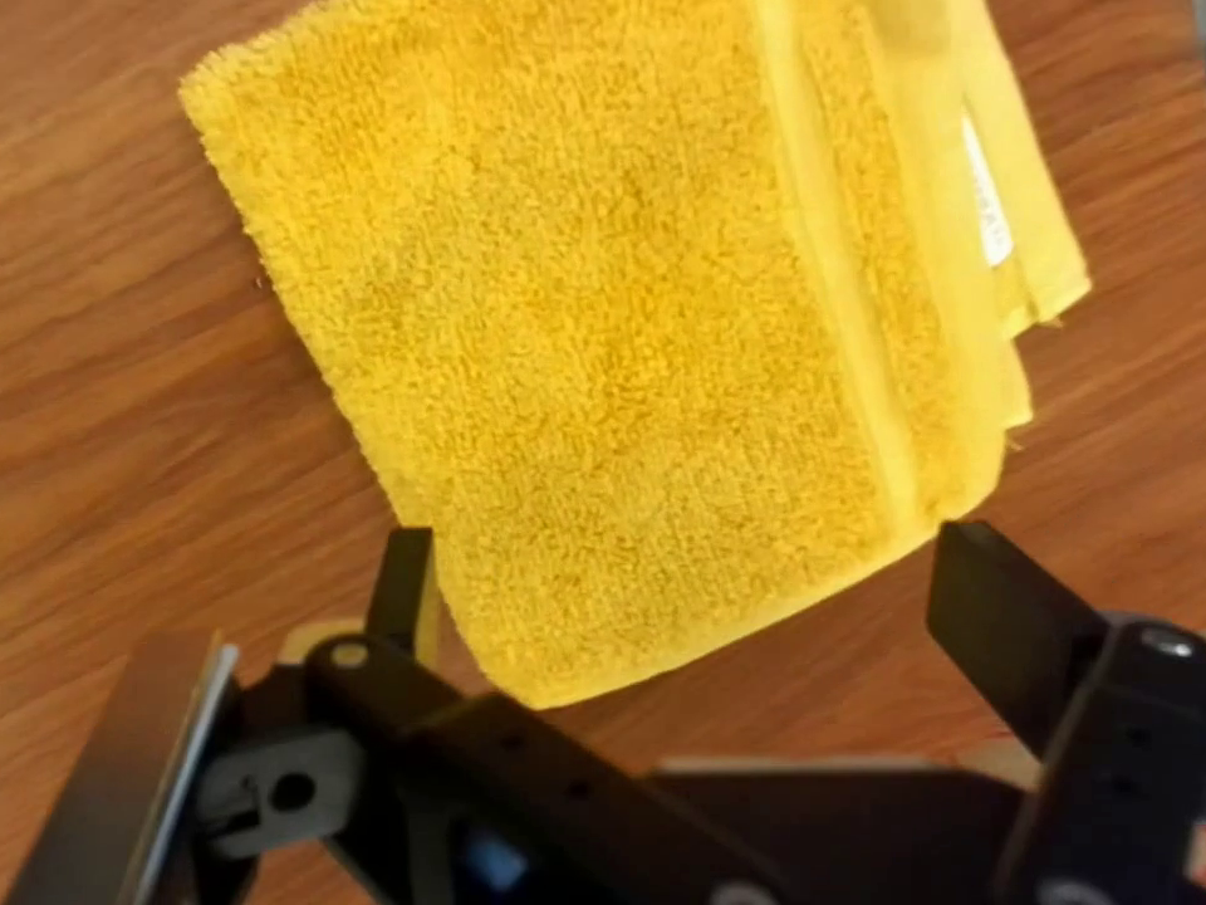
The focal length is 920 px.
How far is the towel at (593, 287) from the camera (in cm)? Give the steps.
Actual size ~ 18.2 cm
Endpoints: (343, 412), (984, 94)
Size in pixels = sqrt((984 - 343)**2 + (412 - 94)**2) = 716 px
Depth = focal length * actual size / size in pixels = 920 * 18.2 / 716 = 23.4 cm
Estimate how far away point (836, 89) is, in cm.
22.7
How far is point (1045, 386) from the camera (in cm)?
27.0
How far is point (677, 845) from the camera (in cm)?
7.5
